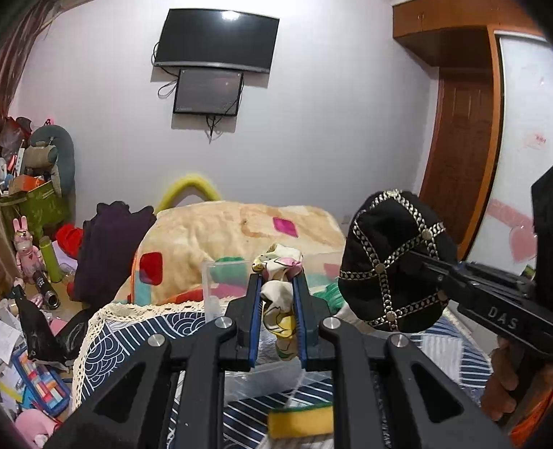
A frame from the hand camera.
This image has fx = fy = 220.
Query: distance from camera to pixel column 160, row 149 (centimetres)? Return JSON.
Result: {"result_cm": 121.0}
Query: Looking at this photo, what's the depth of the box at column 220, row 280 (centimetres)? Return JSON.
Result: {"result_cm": 28.0}
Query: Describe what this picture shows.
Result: Black robot grippers reach over a bed holding a clear plastic container with cloth in it, in a cluttered room with screens on the wall.
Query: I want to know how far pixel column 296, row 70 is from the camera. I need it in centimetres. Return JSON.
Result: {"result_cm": 123.3}
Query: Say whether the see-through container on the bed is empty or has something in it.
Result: It has something in it.
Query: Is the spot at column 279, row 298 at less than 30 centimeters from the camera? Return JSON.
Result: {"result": true}
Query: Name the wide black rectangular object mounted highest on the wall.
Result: It is a flat-screen TV.
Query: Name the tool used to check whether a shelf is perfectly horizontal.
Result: A spirit level
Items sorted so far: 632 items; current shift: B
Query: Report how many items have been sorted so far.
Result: 632 items
